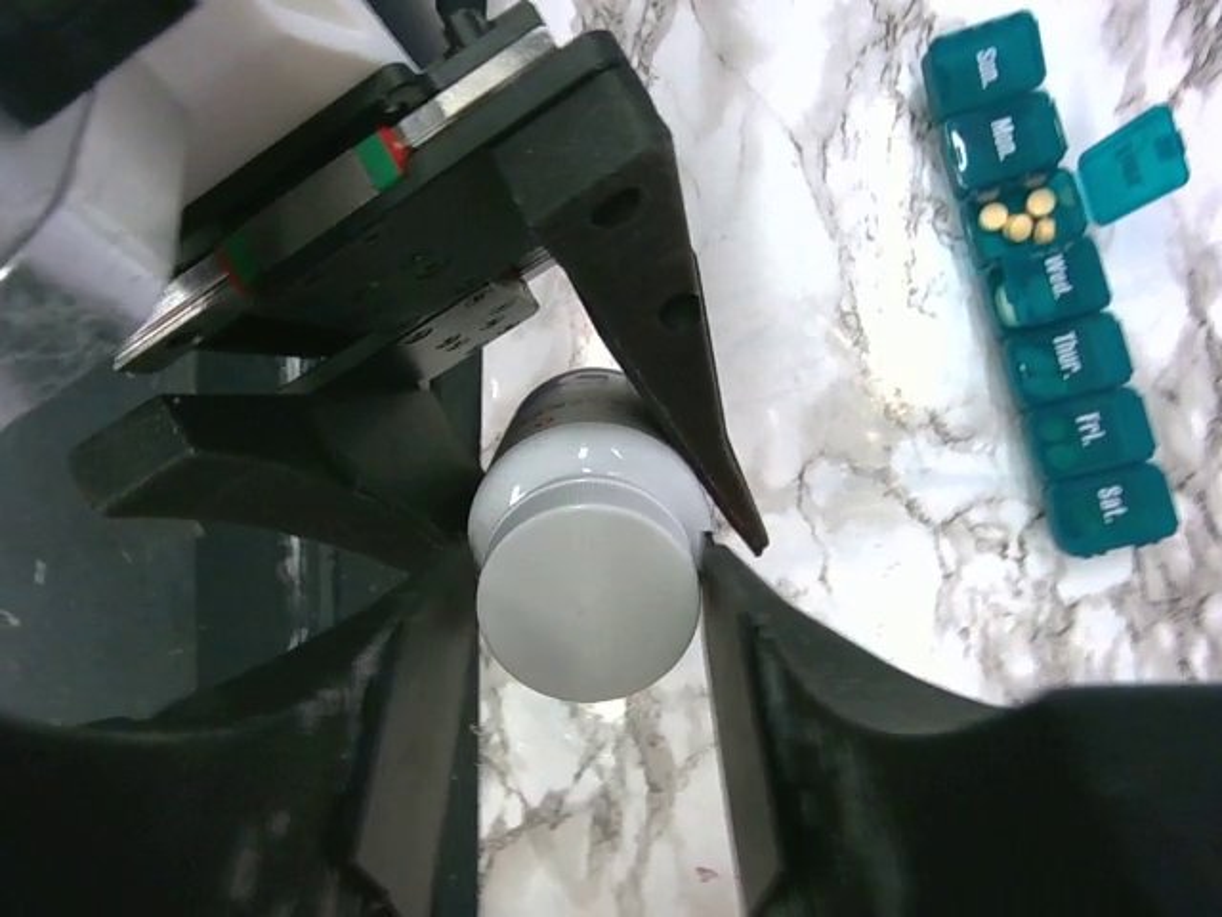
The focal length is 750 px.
In terms of distance to the camera, between the white bottle at column 587, row 526 and the teal pill organizer at column 1121, row 507 the larger belongs to the teal pill organizer.
The Euclidean distance from the white bottle at column 587, row 526 to the teal pill organizer at column 1121, row 507 measures 23.8 cm.
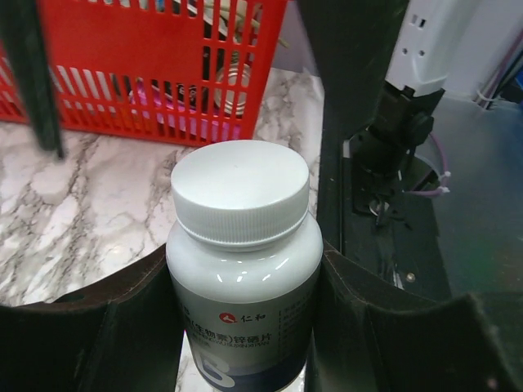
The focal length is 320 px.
The Euclidean distance from the white bottle at column 246, row 245 to the cap at column 240, row 191 measures 1.3 cm.
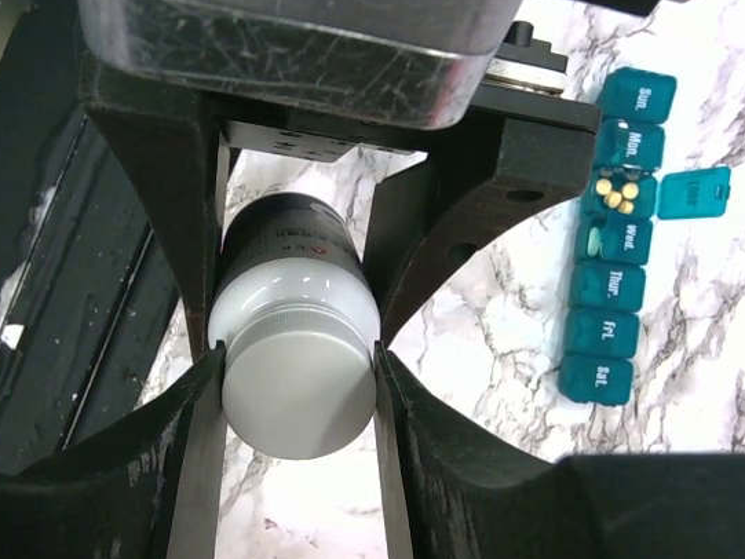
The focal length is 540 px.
The Euclidean distance from the cap at column 298, row 380 to the white bottle at column 295, row 314 measures 1.6 cm.
